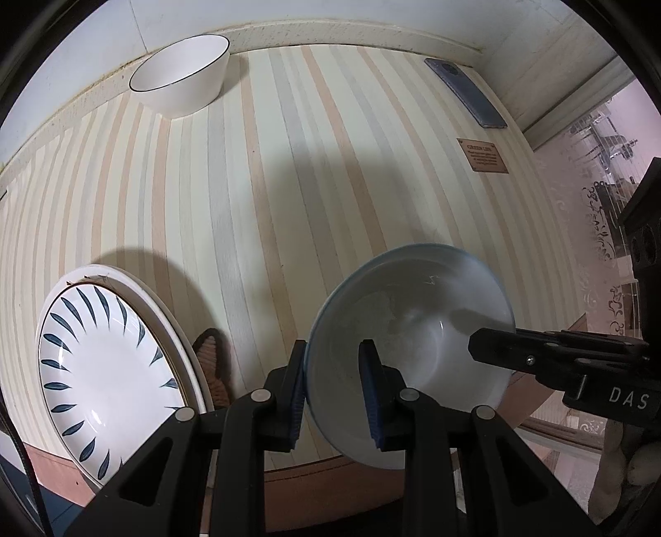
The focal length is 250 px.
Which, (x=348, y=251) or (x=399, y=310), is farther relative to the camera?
(x=348, y=251)

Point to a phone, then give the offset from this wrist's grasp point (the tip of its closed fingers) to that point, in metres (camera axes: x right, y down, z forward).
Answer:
(466, 93), offset (0.201, -0.309, 0.126)

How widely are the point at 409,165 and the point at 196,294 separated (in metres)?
0.225

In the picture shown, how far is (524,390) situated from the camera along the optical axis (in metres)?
0.205

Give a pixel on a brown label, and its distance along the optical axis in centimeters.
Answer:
(482,155), 24.1 centimeters

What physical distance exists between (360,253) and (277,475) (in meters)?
0.202

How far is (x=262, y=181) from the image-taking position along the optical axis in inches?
7.79

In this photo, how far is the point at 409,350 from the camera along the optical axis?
150mm

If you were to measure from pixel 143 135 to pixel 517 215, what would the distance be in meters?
0.445

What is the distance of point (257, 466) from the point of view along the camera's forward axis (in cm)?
4.8

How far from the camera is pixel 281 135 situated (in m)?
0.207

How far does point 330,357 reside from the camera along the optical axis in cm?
13.5

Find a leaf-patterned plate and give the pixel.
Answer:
[107,372]

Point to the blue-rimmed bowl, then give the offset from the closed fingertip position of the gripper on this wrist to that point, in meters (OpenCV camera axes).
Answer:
(412, 331), offset (0.052, -0.002, 0.019)

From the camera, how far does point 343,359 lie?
0.454 feet

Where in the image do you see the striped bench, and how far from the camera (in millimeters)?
(289, 186), 200 millimeters

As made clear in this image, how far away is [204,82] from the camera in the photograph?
16.6 centimetres

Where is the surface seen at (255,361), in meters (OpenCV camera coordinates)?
(-0.057, 0.062, 0.177)

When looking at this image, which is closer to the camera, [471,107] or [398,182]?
[398,182]

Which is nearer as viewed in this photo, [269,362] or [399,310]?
[399,310]

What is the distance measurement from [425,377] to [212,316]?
0.159 m

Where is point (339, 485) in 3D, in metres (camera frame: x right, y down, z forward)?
(0.007, 0.180, 0.166)
